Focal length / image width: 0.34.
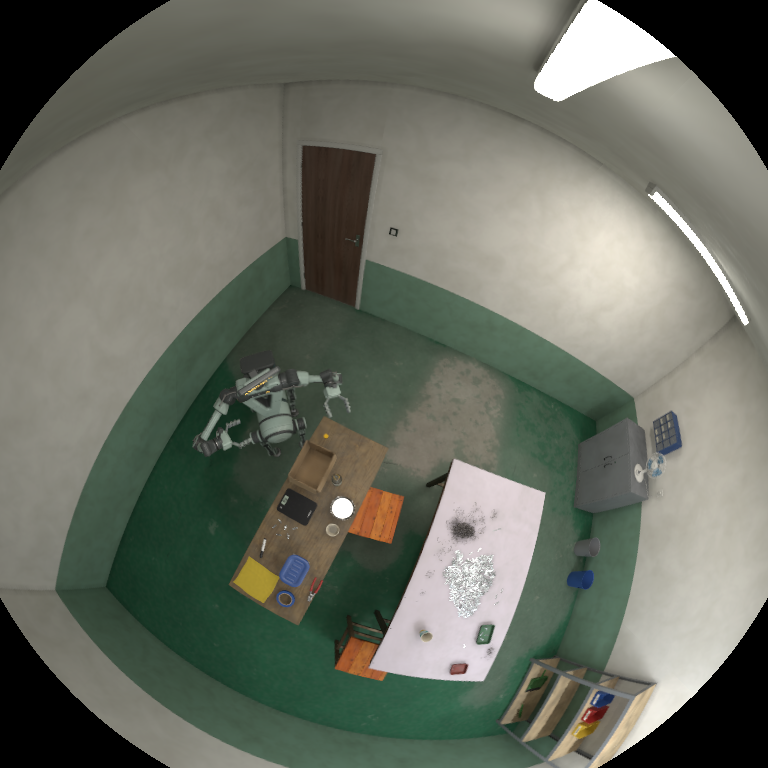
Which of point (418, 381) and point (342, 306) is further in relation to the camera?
point (342, 306)

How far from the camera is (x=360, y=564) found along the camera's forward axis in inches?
76.61

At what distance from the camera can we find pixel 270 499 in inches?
82.62

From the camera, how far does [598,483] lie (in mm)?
2210

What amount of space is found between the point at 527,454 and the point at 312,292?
3467 mm

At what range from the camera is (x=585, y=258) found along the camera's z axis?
1.678 m

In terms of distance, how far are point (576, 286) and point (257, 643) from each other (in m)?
4.436

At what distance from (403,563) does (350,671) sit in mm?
1108

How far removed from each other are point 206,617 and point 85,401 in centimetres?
212.3

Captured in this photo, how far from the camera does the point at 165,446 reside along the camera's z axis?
81.99 inches

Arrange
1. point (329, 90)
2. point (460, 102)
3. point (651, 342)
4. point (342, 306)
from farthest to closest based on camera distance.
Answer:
1. point (342, 306)
2. point (651, 342)
3. point (329, 90)
4. point (460, 102)

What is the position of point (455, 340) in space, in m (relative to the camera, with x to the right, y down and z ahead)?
(0.889, -0.541, 3.184)

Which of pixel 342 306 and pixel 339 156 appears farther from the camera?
pixel 342 306

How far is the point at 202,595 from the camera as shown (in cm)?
146.7

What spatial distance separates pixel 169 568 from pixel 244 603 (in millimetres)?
843

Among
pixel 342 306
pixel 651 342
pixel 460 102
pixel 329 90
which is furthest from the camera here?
pixel 342 306

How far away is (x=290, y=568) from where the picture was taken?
119.9 centimetres

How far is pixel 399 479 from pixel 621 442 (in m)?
2.576

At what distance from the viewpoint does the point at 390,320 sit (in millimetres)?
3344

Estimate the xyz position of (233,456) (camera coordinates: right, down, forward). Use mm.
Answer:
(-1459, 703, 2217)

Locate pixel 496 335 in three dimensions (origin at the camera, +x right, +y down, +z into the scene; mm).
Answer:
(1306, -563, 2851)

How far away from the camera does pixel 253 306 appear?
2850 millimetres

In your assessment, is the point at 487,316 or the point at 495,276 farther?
the point at 487,316
